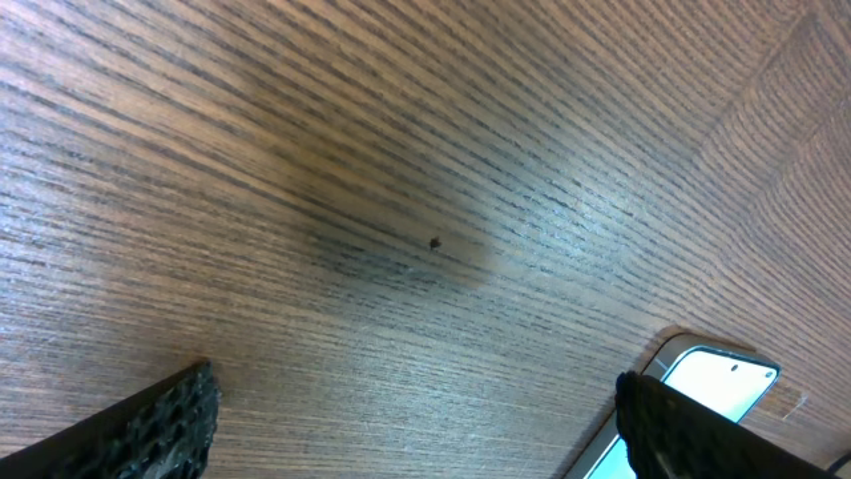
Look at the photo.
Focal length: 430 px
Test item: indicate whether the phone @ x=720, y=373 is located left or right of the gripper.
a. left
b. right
b
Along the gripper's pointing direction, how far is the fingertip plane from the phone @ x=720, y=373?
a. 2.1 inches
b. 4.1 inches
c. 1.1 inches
a
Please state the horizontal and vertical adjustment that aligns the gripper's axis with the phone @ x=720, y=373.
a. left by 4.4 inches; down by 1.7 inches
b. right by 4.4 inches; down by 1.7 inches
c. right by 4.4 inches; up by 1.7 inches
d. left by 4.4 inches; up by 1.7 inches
b
